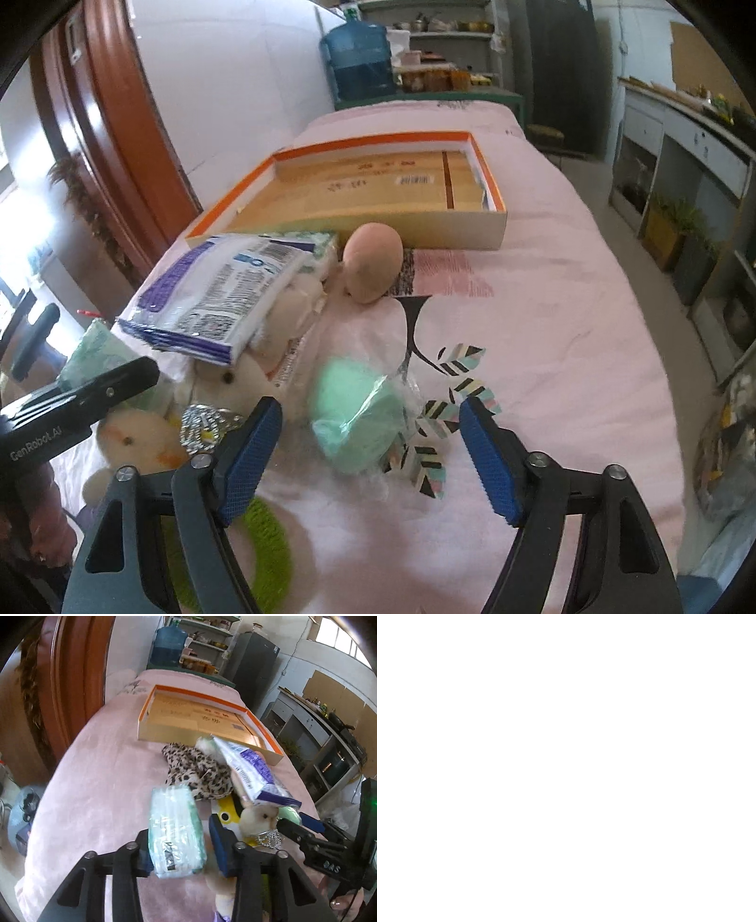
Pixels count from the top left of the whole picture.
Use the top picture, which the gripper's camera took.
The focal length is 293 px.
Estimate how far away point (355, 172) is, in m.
0.334
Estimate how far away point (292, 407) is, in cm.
15.3
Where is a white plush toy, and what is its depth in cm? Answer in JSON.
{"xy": [237, 378], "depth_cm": 12.0}
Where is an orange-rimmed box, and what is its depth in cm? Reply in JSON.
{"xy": [496, 222], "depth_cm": 18.9}
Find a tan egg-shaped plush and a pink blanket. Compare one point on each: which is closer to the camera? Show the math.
Tan egg-shaped plush: pixel (374, 265), depth ~ 18.1 cm
Pink blanket: pixel (567, 331), depth ~ 15.2 cm
Depths: 15.2 < 18.1
Closer: pink blanket
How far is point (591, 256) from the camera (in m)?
0.189
